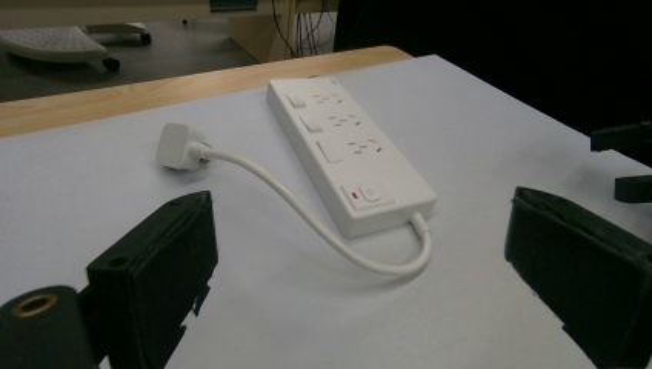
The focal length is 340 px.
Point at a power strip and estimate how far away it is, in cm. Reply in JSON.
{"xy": [374, 189], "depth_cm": 26.9}
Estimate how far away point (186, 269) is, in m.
0.076
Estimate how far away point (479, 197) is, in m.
0.330
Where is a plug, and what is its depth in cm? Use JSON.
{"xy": [177, 152], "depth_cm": 26.2}
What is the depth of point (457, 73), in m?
0.568
